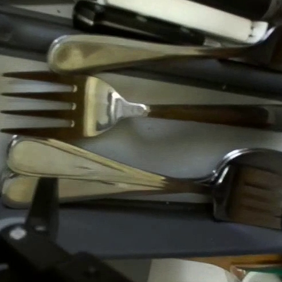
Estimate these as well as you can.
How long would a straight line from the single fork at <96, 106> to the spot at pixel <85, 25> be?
approx. 4.9 cm
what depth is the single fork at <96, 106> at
approx. 25.8 cm
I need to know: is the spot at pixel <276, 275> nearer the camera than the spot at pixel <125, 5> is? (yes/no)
no
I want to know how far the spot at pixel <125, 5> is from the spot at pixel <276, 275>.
approx. 22.7 cm
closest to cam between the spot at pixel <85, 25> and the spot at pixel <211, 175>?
the spot at pixel <85, 25>
